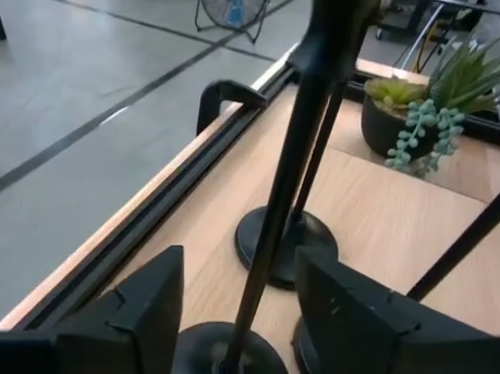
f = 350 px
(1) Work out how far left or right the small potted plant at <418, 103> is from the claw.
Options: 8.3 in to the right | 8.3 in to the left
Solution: 8.3 in to the right
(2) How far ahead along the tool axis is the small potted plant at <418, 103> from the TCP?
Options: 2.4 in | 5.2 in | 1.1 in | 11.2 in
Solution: 11.2 in
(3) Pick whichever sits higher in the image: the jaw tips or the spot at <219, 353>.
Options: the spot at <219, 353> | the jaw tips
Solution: the jaw tips
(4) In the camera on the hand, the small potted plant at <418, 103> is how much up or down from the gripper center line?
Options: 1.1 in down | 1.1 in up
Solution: 1.1 in up
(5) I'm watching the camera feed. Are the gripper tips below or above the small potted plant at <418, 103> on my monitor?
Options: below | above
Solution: below
